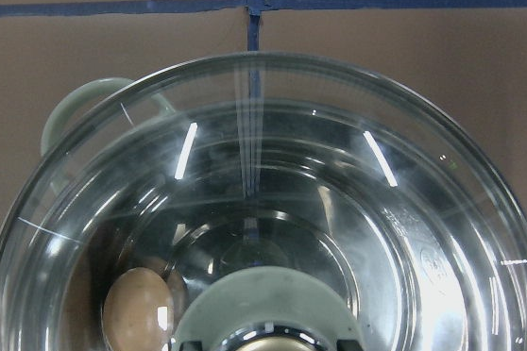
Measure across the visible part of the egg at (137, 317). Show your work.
Real size ≈ 4.1 cm
Edge pixels: (102, 317), (173, 317)
Size in the image = 173 - 102 = 71 px
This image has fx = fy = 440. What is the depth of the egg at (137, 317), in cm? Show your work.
Distance = focal length × real size / size in the image = 440 × 4.1 / 71 = 25.4 cm
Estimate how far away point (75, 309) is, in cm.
22.5
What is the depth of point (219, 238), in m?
0.293
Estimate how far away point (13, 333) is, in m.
0.197
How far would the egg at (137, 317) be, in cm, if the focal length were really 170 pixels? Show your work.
Distance = focal length × real size / size in the image = 170 × 4.1 / 71 = 9.8 cm
